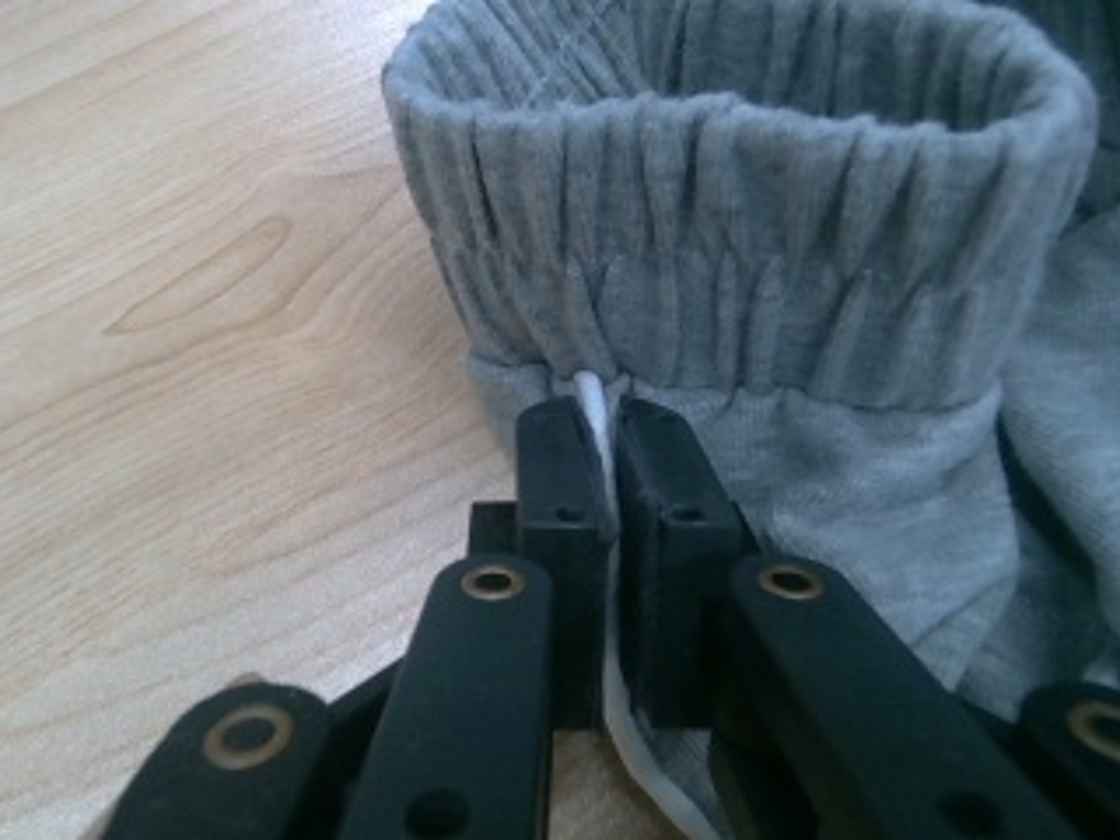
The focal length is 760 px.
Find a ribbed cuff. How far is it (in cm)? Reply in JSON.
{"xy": [743, 190], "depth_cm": 9.5}
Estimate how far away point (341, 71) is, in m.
0.16
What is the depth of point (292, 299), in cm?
13.1
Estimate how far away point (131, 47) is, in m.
0.16
